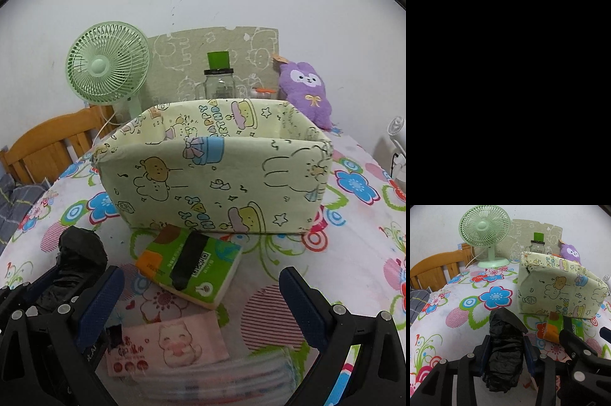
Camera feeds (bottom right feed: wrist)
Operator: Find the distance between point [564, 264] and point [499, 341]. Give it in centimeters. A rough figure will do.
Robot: 28
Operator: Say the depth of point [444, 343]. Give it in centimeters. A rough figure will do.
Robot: 13
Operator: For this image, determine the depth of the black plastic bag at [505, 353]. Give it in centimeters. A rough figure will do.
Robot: 9
